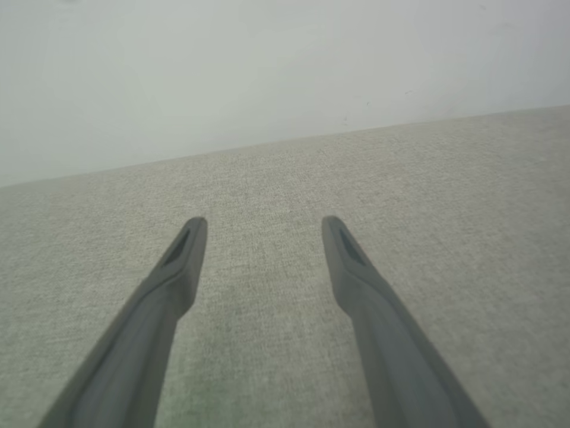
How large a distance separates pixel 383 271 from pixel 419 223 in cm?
4.5

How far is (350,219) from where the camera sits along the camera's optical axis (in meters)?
0.17

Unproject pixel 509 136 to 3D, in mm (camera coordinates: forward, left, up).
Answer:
(254, -199, 69)

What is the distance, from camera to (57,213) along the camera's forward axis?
21.9cm

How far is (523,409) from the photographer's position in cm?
9.3

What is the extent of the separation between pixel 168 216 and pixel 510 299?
0.634 feet

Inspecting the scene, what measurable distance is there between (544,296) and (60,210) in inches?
12.10

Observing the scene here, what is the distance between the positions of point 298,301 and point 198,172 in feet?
0.56

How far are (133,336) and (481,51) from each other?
627 mm

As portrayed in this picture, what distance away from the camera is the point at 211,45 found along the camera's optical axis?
15.77 inches

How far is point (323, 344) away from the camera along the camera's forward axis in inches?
4.54

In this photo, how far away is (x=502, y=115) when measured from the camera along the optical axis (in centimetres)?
29.7

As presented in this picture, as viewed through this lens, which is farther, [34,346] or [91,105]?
[91,105]

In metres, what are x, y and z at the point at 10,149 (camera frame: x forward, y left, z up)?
(0.432, 0.435, 0.102)

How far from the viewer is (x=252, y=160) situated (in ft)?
0.88

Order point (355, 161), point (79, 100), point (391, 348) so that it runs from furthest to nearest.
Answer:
1. point (79, 100)
2. point (355, 161)
3. point (391, 348)

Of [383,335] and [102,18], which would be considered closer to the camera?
[383,335]

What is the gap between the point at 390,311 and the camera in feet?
0.22

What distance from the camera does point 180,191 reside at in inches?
8.92

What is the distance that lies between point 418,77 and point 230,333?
51.8cm

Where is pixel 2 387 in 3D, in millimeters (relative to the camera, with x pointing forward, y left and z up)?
(109, 114, -71)

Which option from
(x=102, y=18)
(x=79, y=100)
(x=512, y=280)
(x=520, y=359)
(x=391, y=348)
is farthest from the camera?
(x=79, y=100)

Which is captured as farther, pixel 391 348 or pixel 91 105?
pixel 91 105
